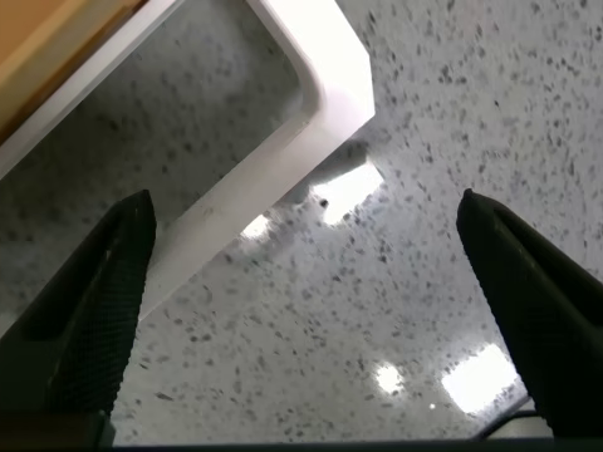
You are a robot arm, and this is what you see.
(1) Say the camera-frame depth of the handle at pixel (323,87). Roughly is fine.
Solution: It's 10 centimeters away.
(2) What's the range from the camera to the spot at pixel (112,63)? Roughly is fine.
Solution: I'd say 11 centimeters.
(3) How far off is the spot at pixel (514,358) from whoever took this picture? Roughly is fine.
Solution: I'd estimate 10 centimeters.
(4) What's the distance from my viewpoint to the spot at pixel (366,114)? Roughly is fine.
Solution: Roughly 11 centimeters from the viewpoint.
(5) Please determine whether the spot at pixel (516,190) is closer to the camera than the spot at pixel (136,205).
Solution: No.
